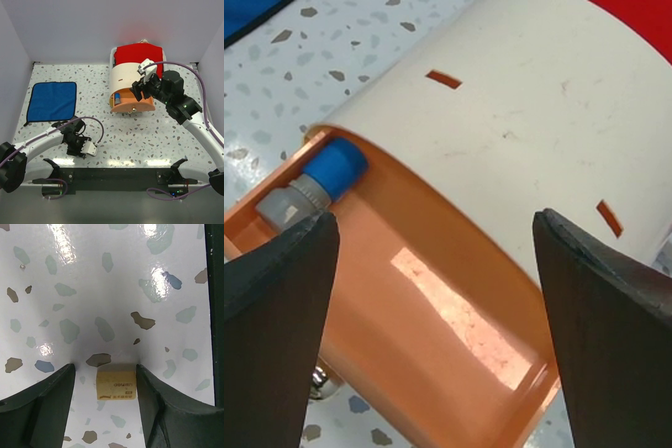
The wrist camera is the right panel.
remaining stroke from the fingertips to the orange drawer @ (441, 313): 2.8 centimetres.
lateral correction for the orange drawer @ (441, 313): 0.3 centimetres to the right.
